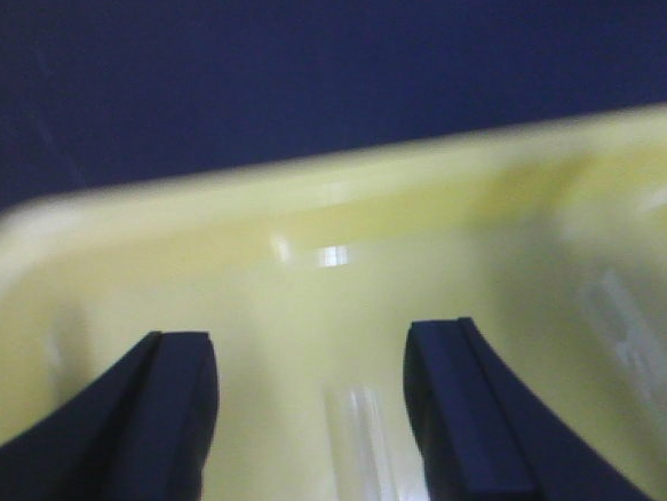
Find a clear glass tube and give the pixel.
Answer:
(360, 445)

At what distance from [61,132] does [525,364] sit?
22.9cm

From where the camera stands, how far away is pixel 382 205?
23.8 cm

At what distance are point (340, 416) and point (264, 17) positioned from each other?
210 millimetres

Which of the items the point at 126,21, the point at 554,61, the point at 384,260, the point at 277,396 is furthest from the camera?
the point at 554,61

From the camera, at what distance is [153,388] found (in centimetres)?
8.7

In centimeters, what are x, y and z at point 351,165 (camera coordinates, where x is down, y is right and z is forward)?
(-3.6, 0.8, 23.4)

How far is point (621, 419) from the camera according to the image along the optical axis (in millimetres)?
249

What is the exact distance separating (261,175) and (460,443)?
16.5cm

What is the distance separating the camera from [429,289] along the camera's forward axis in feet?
0.837

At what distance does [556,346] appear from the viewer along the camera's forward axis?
0.843 ft

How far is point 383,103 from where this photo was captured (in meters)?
0.293

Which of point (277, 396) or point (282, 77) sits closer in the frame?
point (277, 396)

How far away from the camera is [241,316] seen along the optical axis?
9.15 inches

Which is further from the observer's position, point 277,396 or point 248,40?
point 248,40

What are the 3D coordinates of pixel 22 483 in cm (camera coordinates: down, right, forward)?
(2.5, -3.4, 6.2)

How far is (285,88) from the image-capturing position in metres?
0.285

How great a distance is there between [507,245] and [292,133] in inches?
4.56
